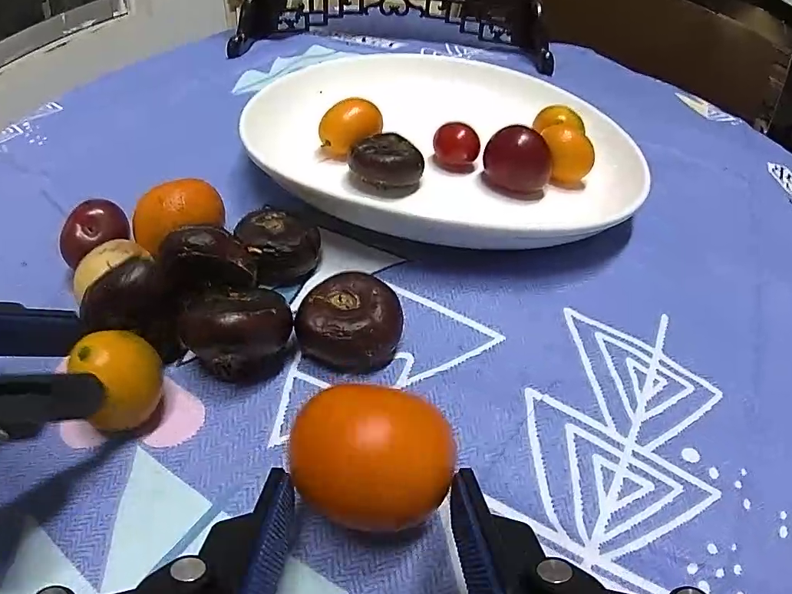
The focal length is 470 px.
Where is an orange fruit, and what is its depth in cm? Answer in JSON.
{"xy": [372, 453], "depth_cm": 10.6}
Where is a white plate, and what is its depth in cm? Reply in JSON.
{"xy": [419, 93], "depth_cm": 33.3}
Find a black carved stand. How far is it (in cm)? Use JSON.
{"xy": [287, 3], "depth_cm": 47.2}
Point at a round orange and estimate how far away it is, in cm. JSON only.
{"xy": [176, 204], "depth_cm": 18.9}
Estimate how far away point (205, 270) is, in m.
0.170
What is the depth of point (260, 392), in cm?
17.1
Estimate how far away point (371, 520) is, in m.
0.112
